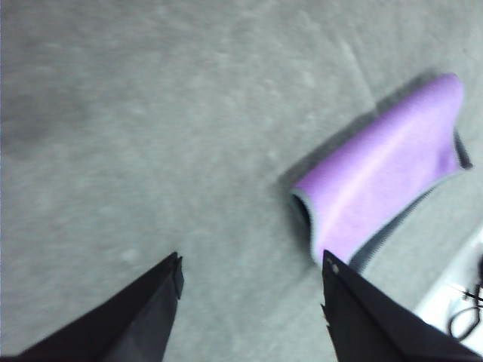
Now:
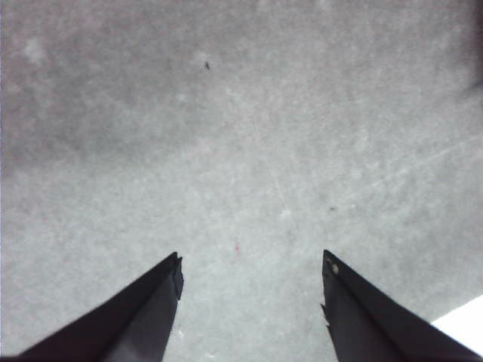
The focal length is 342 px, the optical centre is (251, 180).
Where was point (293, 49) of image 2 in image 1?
hidden
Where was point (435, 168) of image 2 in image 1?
[294, 331]
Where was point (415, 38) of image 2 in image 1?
[255, 262]
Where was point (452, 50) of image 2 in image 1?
[284, 257]
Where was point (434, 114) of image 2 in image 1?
[283, 299]
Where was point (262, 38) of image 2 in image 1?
hidden
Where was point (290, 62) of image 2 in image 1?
hidden
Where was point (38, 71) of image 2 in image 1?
out of view
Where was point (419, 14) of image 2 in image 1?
[255, 247]
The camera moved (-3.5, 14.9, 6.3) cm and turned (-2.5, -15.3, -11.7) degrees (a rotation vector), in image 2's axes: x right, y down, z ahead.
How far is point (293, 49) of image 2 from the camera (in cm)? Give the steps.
Same point in image 1: hidden, so can't triangulate
Depth ≈ 19.3 cm
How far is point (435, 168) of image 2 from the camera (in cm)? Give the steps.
Same point in image 1: (294, 331)
Lens distortion: small
Without the rotation = (294, 331) rotated by (2.5, 15.3, 11.7) degrees = (357, 337)
Parallax in y = 337 - 168 = 169 px
Pixels from centre = 337 - 180 = 157 px
Depth = (focal length * move down - pixels from centre * move ahead) / parallax = (342 * 14.9 - 157 * 6.3) / 169 = (5095.8 - 989.1) / 169 = 4106.7 / 169 = 24.3 cm
